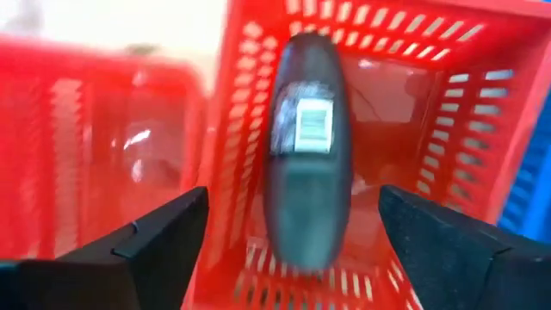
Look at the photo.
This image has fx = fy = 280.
* **longest side of the dark grey bottle at column 306, row 172 (cm):** 11.7
* **the dark grey bottle at column 306, row 172 width across (cm):** 3.9
